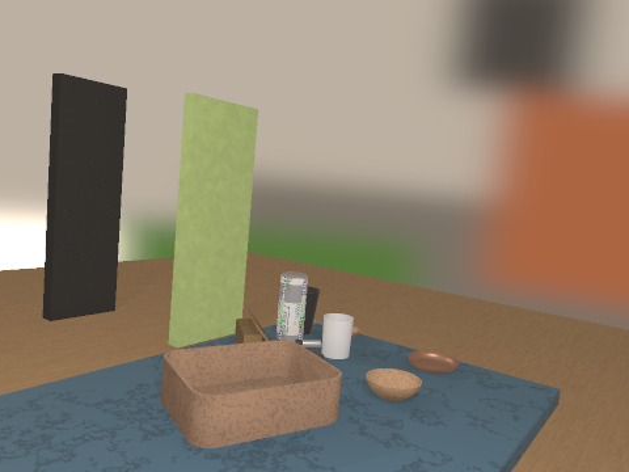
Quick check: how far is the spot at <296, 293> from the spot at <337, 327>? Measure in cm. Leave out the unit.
11.4

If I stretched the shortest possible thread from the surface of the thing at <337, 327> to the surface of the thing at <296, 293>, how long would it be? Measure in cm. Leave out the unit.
5.9

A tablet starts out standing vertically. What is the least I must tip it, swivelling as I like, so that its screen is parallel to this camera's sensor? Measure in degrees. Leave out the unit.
6

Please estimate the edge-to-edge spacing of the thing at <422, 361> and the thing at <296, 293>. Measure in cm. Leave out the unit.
21.3

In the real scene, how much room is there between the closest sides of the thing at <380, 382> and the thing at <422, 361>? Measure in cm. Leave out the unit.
9.2

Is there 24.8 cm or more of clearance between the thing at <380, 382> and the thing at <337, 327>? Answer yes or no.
No.

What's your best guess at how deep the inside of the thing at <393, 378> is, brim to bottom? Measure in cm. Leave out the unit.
2.6

